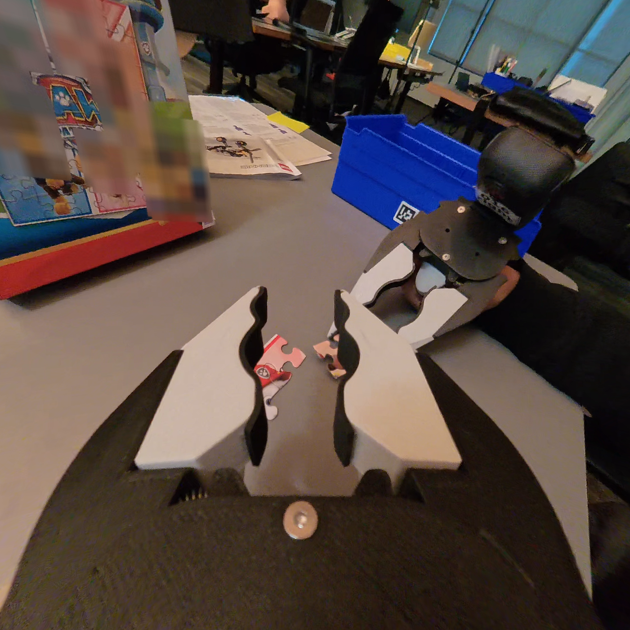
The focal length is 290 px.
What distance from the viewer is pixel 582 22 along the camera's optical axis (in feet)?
14.291

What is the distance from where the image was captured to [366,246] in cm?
39.6

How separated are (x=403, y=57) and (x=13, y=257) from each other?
4.493 meters

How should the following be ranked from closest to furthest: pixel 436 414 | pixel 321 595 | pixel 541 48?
1. pixel 321 595
2. pixel 436 414
3. pixel 541 48

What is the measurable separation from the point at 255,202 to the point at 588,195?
7.327ft

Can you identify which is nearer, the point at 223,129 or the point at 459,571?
the point at 459,571

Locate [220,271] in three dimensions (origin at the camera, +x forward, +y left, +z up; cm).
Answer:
(28.1, 9.2, 4.2)

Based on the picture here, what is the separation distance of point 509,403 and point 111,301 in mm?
359

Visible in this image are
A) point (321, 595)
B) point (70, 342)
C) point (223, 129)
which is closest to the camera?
point (321, 595)

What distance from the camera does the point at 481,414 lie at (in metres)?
0.075

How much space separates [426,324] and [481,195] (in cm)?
10.2

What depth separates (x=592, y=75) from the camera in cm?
450.1

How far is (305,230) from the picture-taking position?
377 millimetres

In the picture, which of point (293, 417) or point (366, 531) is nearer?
point (366, 531)

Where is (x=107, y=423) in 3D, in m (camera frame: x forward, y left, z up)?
(0.070, 0.052, -0.027)

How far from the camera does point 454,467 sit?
0.206ft

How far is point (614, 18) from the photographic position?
4181 millimetres

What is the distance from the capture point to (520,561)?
0.049 meters

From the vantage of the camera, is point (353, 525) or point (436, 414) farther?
point (436, 414)

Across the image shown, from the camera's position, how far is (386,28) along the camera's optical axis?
6.280ft

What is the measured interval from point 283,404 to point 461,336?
8.75 inches

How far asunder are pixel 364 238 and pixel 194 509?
0.394 meters

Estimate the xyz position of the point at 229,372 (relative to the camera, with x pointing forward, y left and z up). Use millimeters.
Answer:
(85, 26, -17)
